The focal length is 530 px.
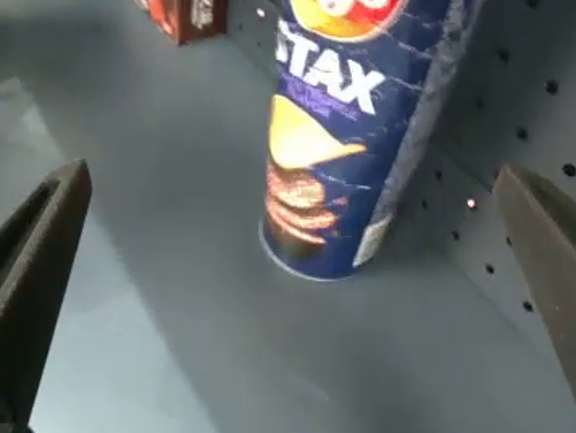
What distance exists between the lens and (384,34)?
0.560 ft

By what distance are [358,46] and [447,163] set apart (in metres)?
0.127

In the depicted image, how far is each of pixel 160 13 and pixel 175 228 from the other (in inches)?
6.92

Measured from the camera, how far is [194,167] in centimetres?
34.7

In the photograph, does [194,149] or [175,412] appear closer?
[175,412]

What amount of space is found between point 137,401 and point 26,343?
0.570 feet

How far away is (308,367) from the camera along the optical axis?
0.889ft

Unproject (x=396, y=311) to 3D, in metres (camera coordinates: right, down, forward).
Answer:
(0.059, 0.052, 0.298)

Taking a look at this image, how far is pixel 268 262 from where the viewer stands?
12.09 inches

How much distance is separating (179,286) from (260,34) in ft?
0.646

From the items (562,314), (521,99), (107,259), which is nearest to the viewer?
(562,314)

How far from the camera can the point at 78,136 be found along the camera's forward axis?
1.141 feet

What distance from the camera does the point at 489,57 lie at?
0.783ft

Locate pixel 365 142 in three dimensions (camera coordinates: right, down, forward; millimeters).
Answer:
(30, -29, 208)

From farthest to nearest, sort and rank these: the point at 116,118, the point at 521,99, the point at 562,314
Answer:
the point at 116,118 > the point at 521,99 > the point at 562,314

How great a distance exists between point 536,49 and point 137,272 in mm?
220

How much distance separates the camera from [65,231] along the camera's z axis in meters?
0.106

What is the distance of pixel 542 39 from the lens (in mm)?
216

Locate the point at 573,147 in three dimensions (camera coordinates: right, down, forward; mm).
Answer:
(118, -29, 226)

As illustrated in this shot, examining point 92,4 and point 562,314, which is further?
point 92,4

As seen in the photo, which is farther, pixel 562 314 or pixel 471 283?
pixel 471 283

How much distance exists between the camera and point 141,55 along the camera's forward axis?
406 mm

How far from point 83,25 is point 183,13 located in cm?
10.3
